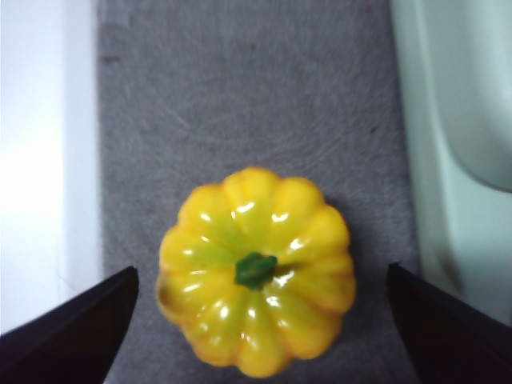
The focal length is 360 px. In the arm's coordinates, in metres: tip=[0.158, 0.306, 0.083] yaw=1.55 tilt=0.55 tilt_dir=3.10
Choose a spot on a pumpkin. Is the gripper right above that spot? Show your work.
Pumpkin: pixel (220, 319)
Where the gripper would land: (265, 277)
Gap right in the picture: about -0.015 m
Gap up in the picture: about -0.013 m
Picture right, in the arm's axes = (cos(yaw), sin(yaw)) = (cos(1.55), sin(1.55)) = (0.021, 1.000)
Picture up, in the arm's axes = (-sin(yaw), cos(yaw)) = (-1.000, 0.021)
Move = gap right * picture right + gap up * picture up = -0.015 * (0.021, 1.000) + (-0.013) * (-1.000, 0.021) = (0.013, -0.015) m
Goal = tip + move = (0.158, 0.306) + (0.013, -0.015) = (0.171, 0.291) m
Distance to move = sqrt(0.013^2 + (-0.015)^2) = 0.01985 m
Lined up (within 0.02 m)? 0.01985 < 0.02, so yes
